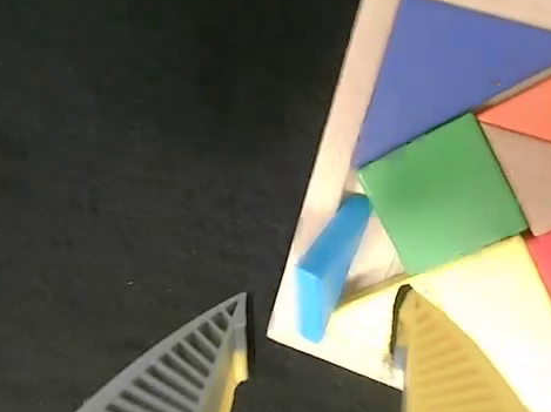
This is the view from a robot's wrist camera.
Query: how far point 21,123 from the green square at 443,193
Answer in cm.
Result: About 13.8 cm, straight-line.
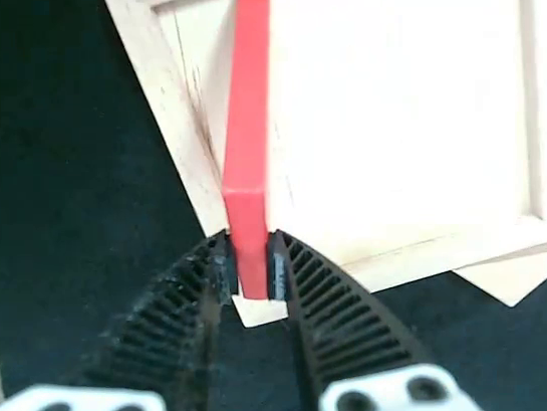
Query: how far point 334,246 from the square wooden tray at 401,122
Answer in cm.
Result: About 5.1 cm, straight-line.
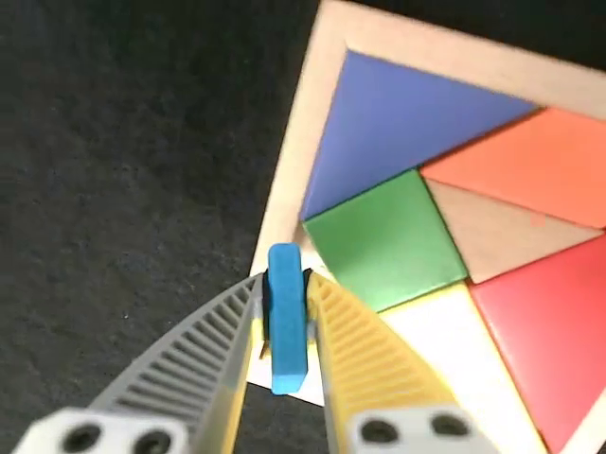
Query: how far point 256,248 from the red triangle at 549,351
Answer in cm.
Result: About 9.1 cm, straight-line.
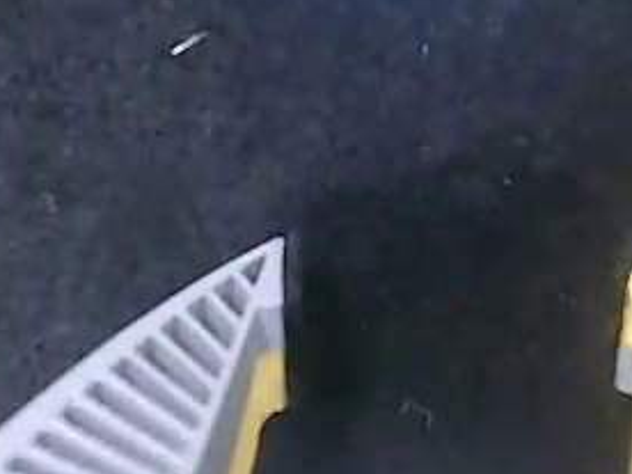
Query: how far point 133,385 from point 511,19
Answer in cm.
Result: About 5.9 cm, straight-line.
